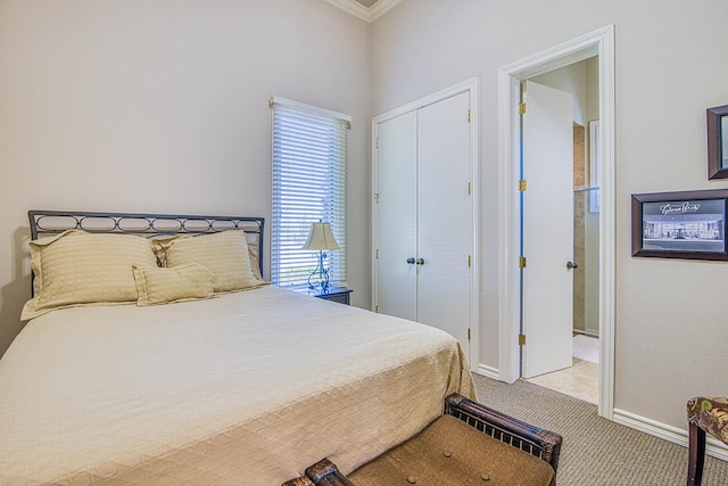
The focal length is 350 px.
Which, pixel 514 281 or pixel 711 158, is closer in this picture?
pixel 711 158

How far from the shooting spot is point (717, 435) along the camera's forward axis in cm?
133

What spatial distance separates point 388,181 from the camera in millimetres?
3738

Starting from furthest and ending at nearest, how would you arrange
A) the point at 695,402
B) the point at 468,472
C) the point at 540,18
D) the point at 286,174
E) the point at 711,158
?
the point at 286,174
the point at 540,18
the point at 711,158
the point at 695,402
the point at 468,472

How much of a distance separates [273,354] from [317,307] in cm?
74

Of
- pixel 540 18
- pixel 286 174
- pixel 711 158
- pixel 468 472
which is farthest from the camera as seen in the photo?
pixel 286 174

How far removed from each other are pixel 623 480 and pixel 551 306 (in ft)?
4.91

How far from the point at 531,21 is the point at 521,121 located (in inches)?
27.1

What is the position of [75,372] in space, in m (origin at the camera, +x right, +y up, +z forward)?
(-0.86, -0.39, 1.05)

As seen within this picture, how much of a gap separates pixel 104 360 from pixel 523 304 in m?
2.71

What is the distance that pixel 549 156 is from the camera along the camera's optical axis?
9.75 ft

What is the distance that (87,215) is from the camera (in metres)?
2.36

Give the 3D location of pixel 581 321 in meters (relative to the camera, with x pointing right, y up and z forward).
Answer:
(2.66, -0.96, 4.29)

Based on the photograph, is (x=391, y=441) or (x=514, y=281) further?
(x=514, y=281)

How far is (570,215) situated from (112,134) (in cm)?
370

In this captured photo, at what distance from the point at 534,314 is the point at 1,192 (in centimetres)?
379

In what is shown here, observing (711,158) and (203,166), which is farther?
(203,166)

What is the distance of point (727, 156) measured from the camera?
175 centimetres

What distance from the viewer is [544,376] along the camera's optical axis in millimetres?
2951

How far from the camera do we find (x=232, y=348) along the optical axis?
1280 millimetres

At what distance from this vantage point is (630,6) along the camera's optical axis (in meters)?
2.06

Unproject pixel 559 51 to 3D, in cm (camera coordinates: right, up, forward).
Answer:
(133, 130, 239)

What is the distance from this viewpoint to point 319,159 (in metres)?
3.55
